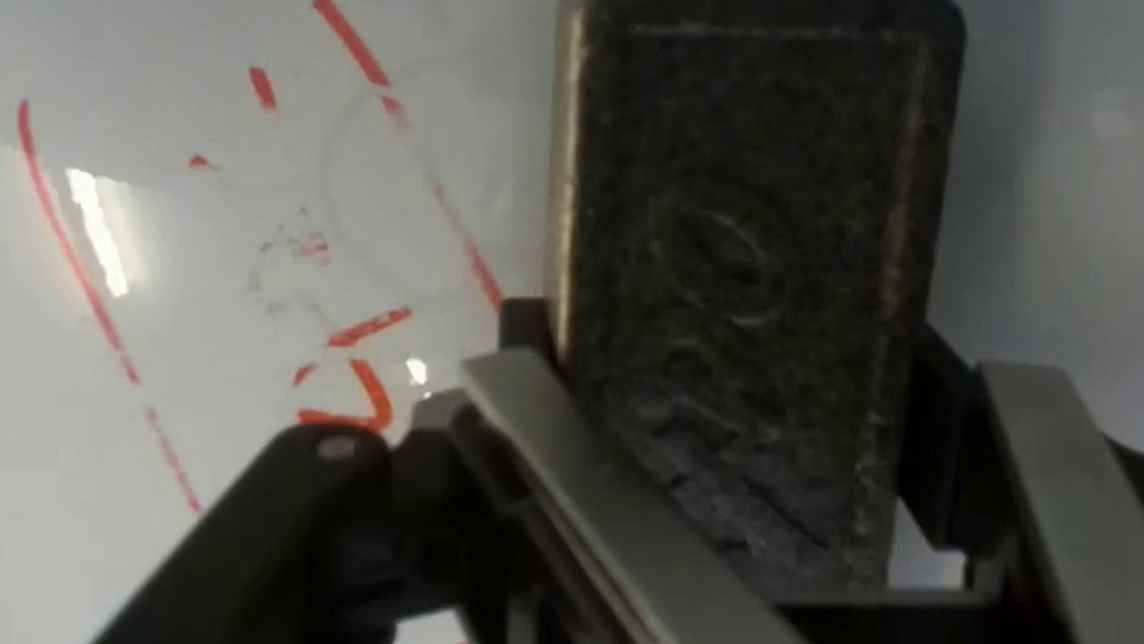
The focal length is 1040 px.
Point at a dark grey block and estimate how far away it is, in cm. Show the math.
Position in the image: (756, 88)
Opposite edges: (550, 271), (925, 294)
Size in pixels = √((925 − 550)² + (294 − 271)²) = 376 px
True size ≈ 5.0 cm
Distance = focal length × true size ÷ size in pixels = 1040 × 5.0 ÷ 376 = 13.8 cm
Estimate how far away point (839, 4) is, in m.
0.133
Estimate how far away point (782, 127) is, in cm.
13.5
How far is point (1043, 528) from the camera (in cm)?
9.7
